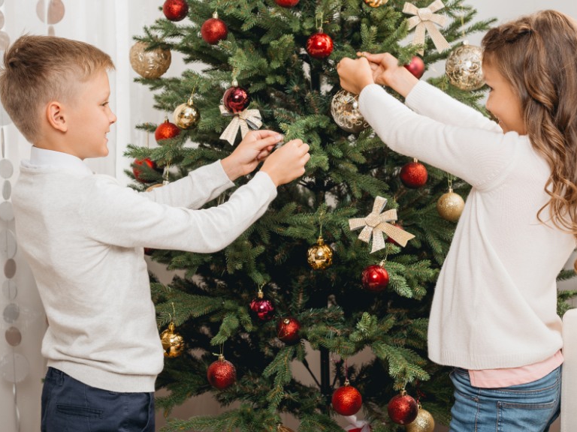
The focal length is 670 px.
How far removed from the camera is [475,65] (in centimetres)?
151

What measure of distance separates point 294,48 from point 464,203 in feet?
1.81

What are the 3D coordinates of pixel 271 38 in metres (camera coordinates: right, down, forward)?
(-0.04, -0.41, 1.54)

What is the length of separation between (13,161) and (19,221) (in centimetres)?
65

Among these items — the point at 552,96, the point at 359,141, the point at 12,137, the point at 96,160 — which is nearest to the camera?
the point at 552,96

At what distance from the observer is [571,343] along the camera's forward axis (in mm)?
1406

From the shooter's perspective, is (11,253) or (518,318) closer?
(518,318)

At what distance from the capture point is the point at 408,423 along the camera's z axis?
150cm

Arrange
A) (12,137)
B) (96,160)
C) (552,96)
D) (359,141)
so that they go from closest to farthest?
(552,96), (359,141), (12,137), (96,160)

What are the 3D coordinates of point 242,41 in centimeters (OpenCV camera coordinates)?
(-11, -42, 160)

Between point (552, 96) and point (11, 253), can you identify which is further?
point (11, 253)

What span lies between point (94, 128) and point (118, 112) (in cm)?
113

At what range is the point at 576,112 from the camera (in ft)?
4.24

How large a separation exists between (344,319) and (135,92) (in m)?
1.35

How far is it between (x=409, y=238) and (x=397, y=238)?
0.10 feet

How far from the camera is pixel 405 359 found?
149 centimetres

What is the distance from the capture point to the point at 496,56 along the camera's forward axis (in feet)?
4.43

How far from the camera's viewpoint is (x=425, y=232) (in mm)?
1646

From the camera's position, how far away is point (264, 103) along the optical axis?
1663 mm

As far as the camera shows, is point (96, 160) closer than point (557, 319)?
No

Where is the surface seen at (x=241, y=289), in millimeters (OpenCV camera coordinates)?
(-121, 188, 1725)

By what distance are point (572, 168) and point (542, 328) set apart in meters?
0.32

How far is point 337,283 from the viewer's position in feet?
5.65
